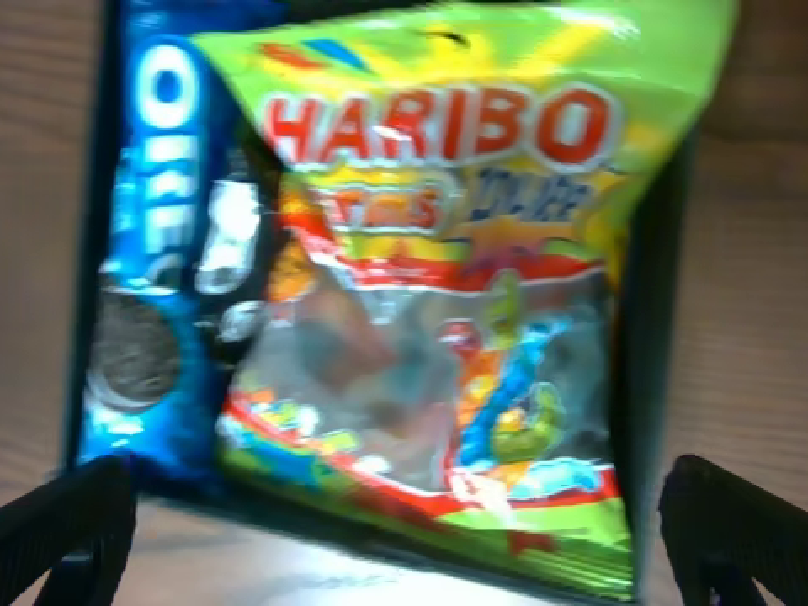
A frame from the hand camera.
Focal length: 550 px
(1) Operator question: how far should I jog the arm left/right and up/down to center on the Oreo packet at <157, 253> in centimeters?
Solution: 7.9 to the left / 1.0 up
(2) How much more must the gripper move forward for its fingers to be level with the Oreo packet at <157, 253> in centimeters? Leave out the unit.
Solution: 9.9
